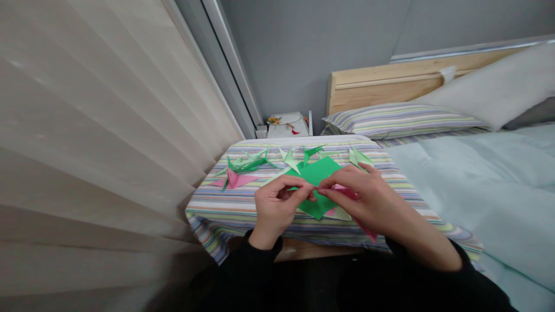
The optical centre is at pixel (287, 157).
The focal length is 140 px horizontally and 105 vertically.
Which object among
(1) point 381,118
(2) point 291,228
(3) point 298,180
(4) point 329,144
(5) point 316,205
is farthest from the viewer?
(1) point 381,118

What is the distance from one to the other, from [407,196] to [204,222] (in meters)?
0.45

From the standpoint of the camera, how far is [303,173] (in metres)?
0.35

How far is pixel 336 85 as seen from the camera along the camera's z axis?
0.90 metres

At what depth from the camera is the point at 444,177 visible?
1.262 feet

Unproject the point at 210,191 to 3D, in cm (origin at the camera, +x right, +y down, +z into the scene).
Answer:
(-18.6, 10.8, 33.2)

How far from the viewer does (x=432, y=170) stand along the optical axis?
1.340 feet

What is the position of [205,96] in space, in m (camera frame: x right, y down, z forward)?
(-0.276, -0.275, 0.461)

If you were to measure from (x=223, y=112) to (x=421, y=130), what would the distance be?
969 millimetres

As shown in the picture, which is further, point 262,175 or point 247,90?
point 247,90

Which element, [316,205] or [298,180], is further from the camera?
[316,205]

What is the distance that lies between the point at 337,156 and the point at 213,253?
0.44m

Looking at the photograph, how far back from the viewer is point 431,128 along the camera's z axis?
0.70m

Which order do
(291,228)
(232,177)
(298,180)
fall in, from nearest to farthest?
(298,180), (291,228), (232,177)

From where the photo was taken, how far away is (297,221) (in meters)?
0.27

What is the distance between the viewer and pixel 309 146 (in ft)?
1.50

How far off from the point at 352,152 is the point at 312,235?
29.6cm

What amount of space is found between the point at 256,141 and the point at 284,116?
617 mm

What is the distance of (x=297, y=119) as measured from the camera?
949mm

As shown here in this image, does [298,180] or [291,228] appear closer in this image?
[298,180]

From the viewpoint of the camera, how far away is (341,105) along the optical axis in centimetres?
100.1

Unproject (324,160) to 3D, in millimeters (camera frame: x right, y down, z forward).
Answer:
(99, 12, 370)

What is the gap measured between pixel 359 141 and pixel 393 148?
276mm
